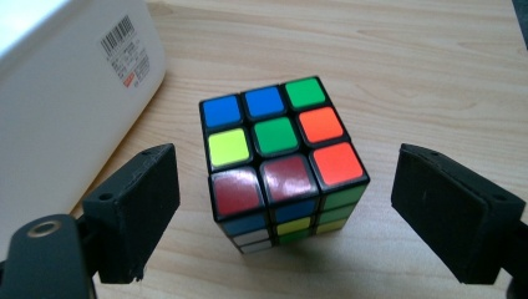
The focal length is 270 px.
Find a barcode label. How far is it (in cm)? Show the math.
Pixel: (125, 52)
Opposite edges: (112, 27), (140, 82)
Size in pixels = sqrt((140 - 112)**2 + (82 - 27)**2) = 62 px
Actual size ~ 3.5 cm
Depth = focal length * actual size / size in pixels = 270 * 3.5 / 62 = 15.2 cm
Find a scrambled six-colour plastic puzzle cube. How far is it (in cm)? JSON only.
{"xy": [283, 162], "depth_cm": 9.9}
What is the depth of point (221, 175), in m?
0.098
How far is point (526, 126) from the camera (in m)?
0.166
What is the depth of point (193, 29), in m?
0.241
